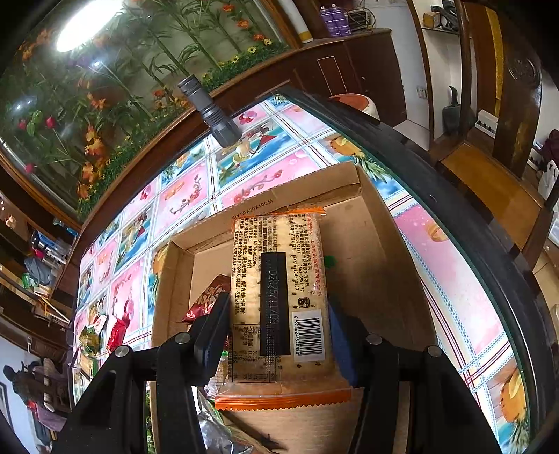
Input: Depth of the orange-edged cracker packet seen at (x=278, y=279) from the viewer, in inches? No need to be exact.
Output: 5 in
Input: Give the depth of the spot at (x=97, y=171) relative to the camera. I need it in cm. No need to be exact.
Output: 90 cm
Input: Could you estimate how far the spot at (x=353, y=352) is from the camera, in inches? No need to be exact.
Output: 3 in
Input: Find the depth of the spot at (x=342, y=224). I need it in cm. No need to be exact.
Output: 17 cm
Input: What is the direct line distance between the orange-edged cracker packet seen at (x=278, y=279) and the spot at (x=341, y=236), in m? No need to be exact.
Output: 0.08 m
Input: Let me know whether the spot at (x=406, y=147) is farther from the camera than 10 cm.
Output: yes
